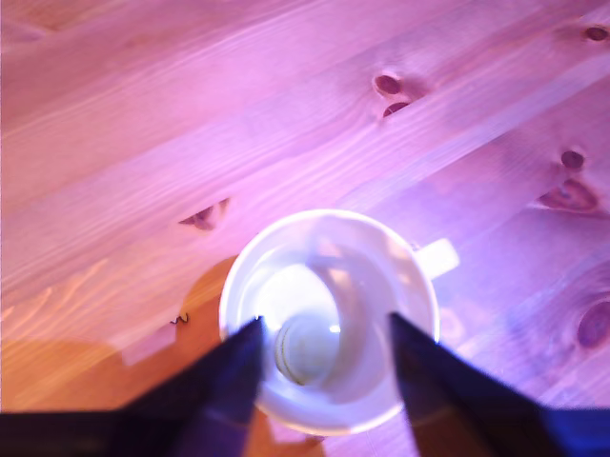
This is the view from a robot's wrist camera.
In this image, the depth of the coffee cup near <391, 285> is roughly 18.7cm.
The olive-green capsule near <305, 348> appears at a camera distance of 22.3cm.
The point at <247, 391> sits 10.6cm from the camera.
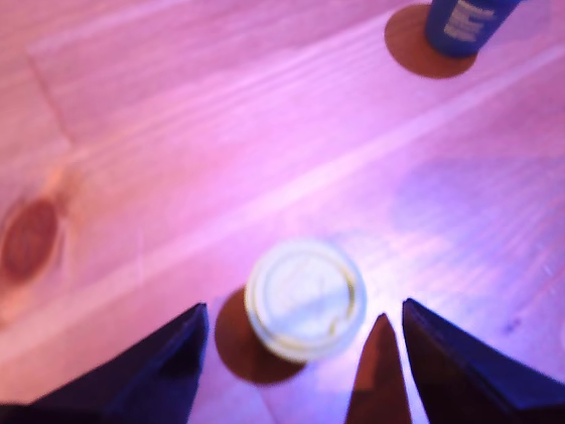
In this image, the depth of the point at <383, 140> is roughly 16.5cm.
The dark knot near <25, 241> appears at a camera distance of 14.2cm.
The dark blue capsule near <483, 5> sits 15.2cm from the camera.
